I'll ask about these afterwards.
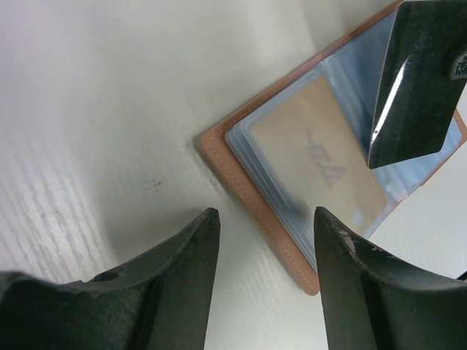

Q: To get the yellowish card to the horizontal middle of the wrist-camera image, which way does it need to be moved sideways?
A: Left.
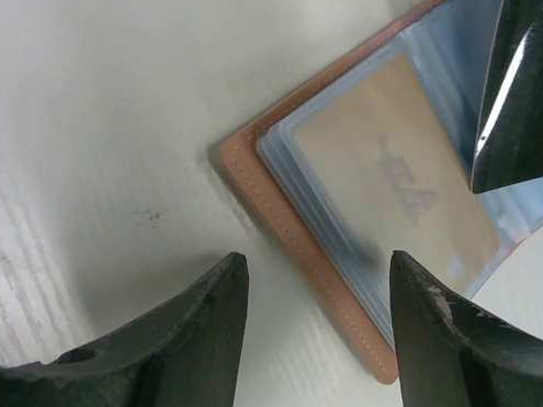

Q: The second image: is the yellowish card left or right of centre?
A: Right.
